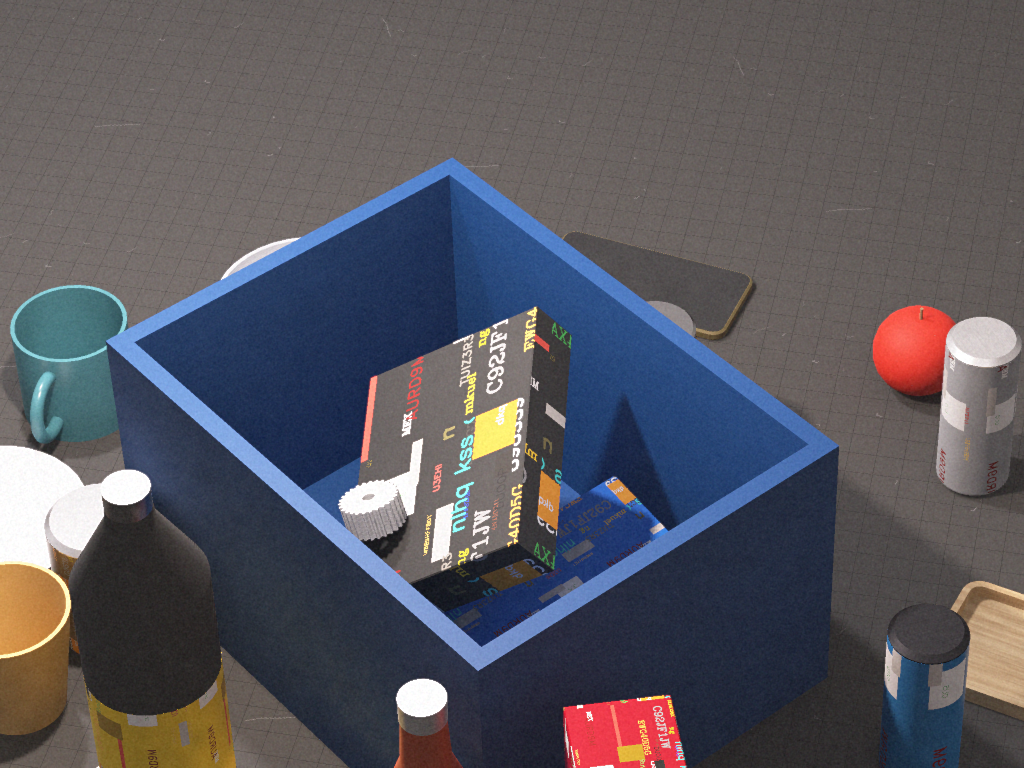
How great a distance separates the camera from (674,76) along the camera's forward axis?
109.09 inches

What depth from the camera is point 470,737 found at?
2028mm

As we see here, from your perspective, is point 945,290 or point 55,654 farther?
point 945,290

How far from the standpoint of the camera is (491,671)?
1.983 meters

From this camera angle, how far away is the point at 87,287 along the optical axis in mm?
2464

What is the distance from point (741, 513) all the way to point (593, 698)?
150 mm

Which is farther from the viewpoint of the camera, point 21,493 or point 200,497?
point 21,493

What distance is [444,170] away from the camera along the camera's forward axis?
2.333m

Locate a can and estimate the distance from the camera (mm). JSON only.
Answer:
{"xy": [924, 688], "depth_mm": 2105}

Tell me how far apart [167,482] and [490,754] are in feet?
1.127

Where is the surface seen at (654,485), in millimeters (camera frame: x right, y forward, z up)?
(100, 2299, -71)

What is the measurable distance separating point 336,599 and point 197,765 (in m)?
0.138

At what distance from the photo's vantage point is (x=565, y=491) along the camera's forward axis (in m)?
2.398

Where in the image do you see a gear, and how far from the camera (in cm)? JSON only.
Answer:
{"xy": [373, 510], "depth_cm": 214.0}

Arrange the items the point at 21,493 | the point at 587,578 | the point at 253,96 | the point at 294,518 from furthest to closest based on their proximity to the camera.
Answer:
the point at 253,96 > the point at 21,493 > the point at 587,578 > the point at 294,518

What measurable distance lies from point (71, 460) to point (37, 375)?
7.1 cm

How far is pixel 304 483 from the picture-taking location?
7.888 ft

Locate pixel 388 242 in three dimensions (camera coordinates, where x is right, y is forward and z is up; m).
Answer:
(-0.088, 2.324, 0.101)

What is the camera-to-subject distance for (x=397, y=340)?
238.8 cm
